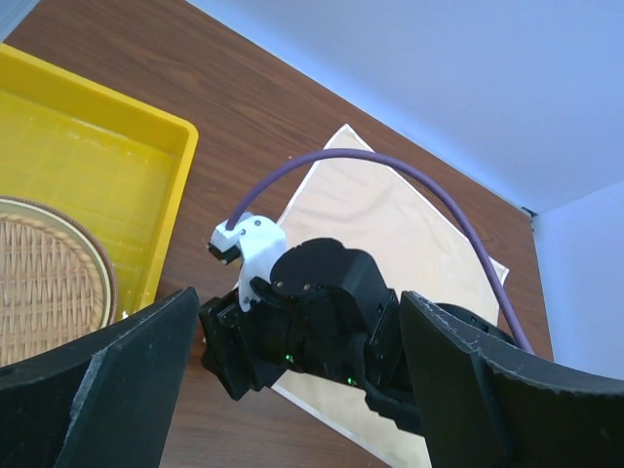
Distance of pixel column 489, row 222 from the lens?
Approx. 893 mm.
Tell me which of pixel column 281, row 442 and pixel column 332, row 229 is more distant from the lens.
Pixel column 332, row 229.
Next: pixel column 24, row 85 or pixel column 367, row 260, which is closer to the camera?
Pixel column 367, row 260.
